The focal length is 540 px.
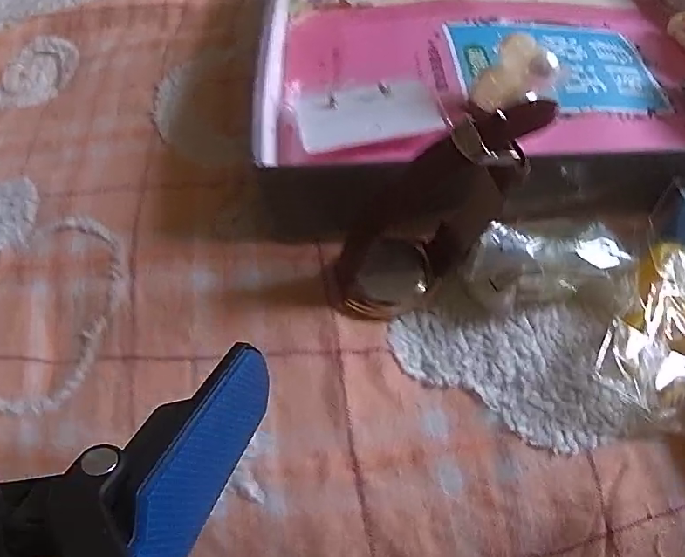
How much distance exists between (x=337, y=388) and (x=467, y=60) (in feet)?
0.618

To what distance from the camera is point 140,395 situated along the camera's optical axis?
0.591 feet

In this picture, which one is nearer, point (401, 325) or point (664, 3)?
point (401, 325)

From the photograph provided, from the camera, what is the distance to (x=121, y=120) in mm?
257

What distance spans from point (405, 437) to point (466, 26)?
23.7 centimetres

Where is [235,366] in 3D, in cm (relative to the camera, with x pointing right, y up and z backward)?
(-2.2, -1.8, -10.8)

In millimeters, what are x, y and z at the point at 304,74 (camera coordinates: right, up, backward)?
(-23, 104, -267)

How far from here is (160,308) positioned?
197mm

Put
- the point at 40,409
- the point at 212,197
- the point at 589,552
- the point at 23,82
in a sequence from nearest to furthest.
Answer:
the point at 589,552, the point at 40,409, the point at 212,197, the point at 23,82

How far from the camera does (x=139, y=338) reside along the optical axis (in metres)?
0.191

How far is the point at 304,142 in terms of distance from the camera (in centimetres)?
22.8

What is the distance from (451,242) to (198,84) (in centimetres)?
16.9

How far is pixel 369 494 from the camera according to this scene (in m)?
0.161

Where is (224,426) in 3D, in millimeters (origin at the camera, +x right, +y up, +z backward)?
(-24, -28, -100)

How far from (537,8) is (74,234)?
308 mm

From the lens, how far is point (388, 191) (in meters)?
0.173

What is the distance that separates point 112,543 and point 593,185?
20.1 cm

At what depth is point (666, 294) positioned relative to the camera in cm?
17.5

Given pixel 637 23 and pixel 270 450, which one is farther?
pixel 637 23

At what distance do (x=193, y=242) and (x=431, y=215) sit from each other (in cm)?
9.9

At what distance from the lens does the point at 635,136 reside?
0.766 feet

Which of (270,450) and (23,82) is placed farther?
(23,82)

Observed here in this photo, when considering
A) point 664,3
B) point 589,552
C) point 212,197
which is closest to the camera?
point 589,552
